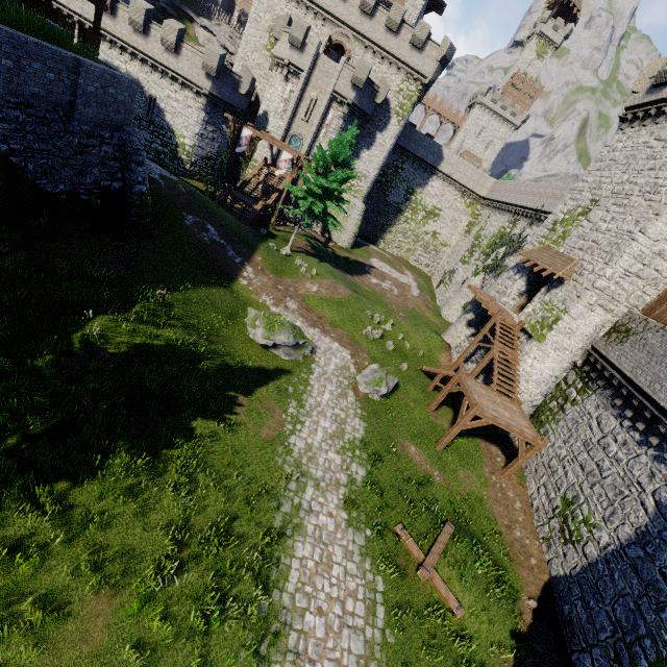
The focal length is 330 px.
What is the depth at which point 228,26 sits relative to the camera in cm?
6100

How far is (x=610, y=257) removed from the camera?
17.9 metres

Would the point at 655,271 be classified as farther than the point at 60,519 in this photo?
Yes

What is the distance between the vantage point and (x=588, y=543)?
1268 cm

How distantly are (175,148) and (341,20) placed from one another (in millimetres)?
21466

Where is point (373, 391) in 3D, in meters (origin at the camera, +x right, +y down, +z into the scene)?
(2.19, 3.16, 18.20)

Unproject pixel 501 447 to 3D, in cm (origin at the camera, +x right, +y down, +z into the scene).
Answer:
(984, 667, 1950)

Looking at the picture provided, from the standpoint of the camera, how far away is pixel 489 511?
1531 centimetres

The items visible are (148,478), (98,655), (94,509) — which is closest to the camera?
(98,655)

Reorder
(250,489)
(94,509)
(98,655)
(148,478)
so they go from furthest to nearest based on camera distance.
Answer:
(250,489)
(148,478)
(94,509)
(98,655)

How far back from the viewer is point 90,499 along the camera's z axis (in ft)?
27.4

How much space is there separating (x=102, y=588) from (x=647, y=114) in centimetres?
3296

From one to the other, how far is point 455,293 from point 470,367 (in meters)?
16.7

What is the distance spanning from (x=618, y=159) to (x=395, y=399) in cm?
2065

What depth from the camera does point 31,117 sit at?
1128cm

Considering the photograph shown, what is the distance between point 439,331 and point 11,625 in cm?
3250

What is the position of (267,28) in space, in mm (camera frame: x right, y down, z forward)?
(-7007, -32278, 35312)

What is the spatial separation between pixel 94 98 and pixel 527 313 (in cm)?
2513

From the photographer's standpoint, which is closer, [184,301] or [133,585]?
[133,585]

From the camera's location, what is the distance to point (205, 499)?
31.9ft

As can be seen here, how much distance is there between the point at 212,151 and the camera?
35.5 metres

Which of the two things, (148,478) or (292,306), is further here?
(292,306)

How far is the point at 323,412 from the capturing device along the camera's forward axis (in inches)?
609
